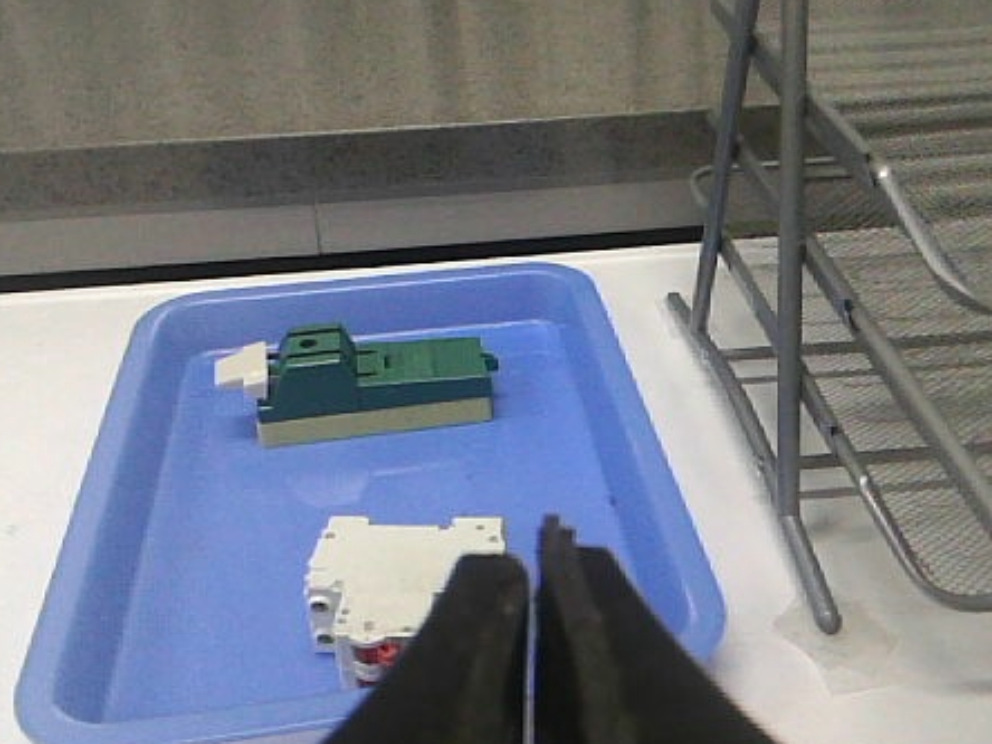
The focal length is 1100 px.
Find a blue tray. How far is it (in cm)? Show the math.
Position in the image: (168, 640)
Opposite edges: (65, 537), (663, 456)
Apparent size = √((663 - 65)² + (537 - 456)²) = 603 px
True size ≈ 25.8 cm
Depth = focal length · true size / apparent size = 1100 · 25.8 / 603 = 47.1 cm
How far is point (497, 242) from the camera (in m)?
0.727
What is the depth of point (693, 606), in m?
0.418
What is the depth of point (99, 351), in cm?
64.4
